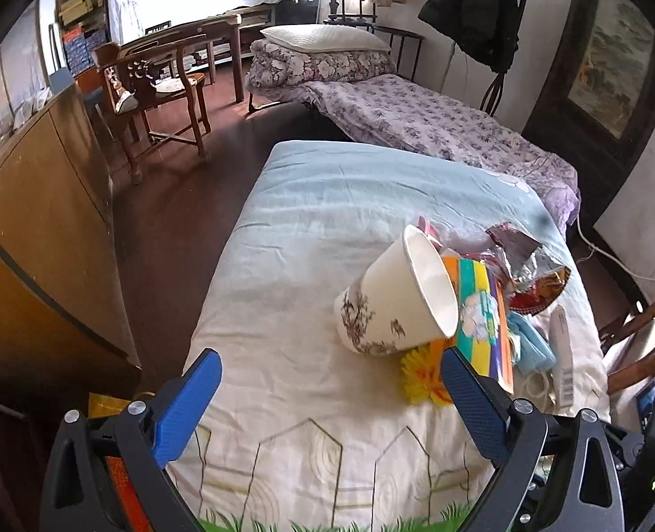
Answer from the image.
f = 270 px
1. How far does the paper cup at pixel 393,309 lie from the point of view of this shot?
Around 16.1 cm.
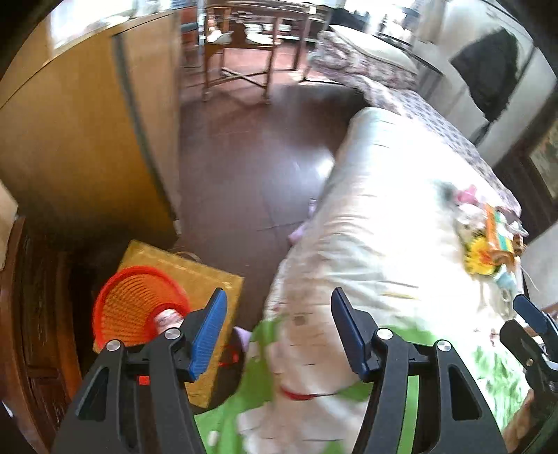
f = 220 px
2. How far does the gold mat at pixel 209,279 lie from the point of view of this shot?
Around 51.5 cm.
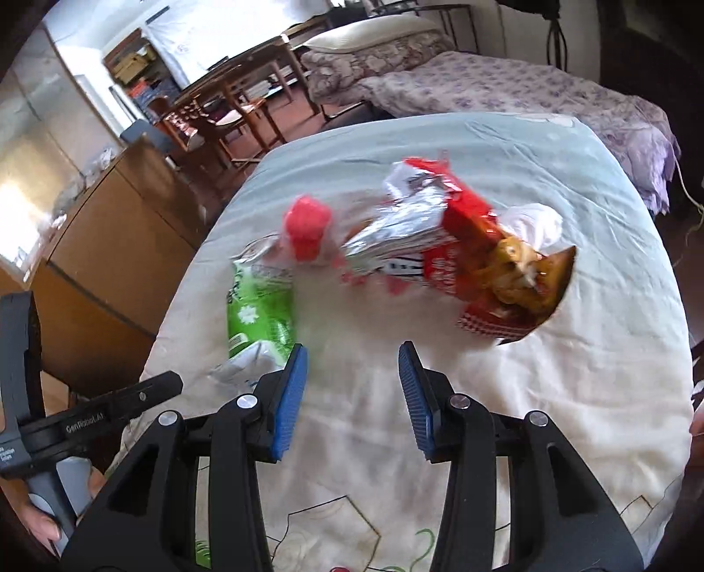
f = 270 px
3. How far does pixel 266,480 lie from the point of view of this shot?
Around 12.3 cm.
